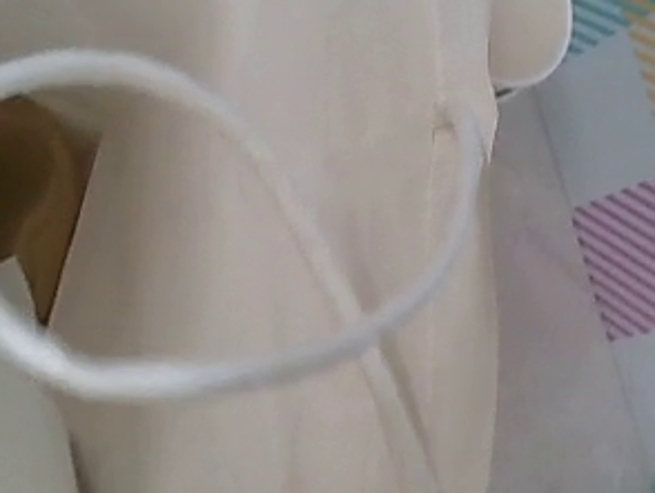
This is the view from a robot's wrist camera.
Question: From where the camera sits, does the takeout coffee at (1, 201) lie nearer than pixel (419, 228)? Return JSON.
Answer: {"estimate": false}

Question: How far does the camera sit from pixel (595, 456) in inches? Return JSON.
Answer: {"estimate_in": 20.2}

Question: Please tell me the depth of pixel (41, 266) as seen from the camera. [inches] Return JSON.
Answer: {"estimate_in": 13.6}

Question: Taking 6 in as the threshold, is pixel (70, 132) beyond it from the camera? Return JSON.
Answer: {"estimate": true}

Question: Estimate the camera's range to pixel (422, 172). [inches] Return JSON.
Answer: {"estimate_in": 6.4}

